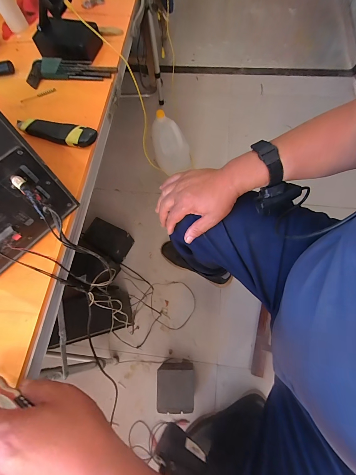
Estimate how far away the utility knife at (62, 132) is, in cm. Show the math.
Edge pixels: (16, 125), (96, 139)
True span across the line of sight ~ 14.5 cm
Apparent span = sqrt((96 - 16)**2 + (139 - 125)**2) = 81 px
Focal length ~ 240 px
Distance from the camera = focal length * true span / apparent span = 240 * 14.5 / 81 = 43.0 cm
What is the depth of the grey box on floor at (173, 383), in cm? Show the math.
Edge pixels: (175, 358), (175, 414)
True span across the line of sight ~ 16.1 cm
Apparent span = 414 - 358 = 56 px
Distance from the camera = focal length * true span / apparent span = 240 * 16.1 / 56 = 69.0 cm
